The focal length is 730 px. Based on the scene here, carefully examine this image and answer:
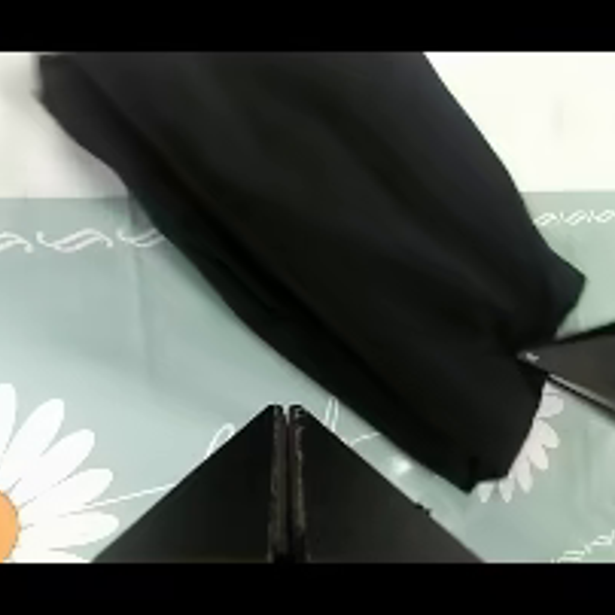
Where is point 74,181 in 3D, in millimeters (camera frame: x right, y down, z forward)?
(-101, -55, 316)

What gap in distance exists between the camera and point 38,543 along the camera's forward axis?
0.30m

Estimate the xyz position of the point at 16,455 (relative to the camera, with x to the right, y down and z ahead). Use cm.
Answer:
(-11.9, 6.0, 29.6)

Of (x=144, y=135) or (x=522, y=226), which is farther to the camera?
(x=522, y=226)

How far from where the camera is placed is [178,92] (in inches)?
13.41

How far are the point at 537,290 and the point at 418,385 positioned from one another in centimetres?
12.0

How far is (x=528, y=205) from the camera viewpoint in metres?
0.48

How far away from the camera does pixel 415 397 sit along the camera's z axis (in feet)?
1.37

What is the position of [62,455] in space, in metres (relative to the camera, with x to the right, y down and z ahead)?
(-0.103, 0.062, 0.306)

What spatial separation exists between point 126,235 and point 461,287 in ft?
0.68

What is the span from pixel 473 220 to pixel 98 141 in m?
0.23

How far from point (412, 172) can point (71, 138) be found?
0.20m

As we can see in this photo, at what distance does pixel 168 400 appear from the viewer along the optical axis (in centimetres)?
33.4

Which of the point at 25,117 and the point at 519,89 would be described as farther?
the point at 519,89

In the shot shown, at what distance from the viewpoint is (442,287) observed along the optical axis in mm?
433

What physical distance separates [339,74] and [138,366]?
191 millimetres

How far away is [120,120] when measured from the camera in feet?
1.07

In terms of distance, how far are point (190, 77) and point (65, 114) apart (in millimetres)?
63

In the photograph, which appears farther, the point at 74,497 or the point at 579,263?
the point at 579,263

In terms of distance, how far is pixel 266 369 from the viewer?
0.36 metres

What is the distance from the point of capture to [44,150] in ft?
1.02
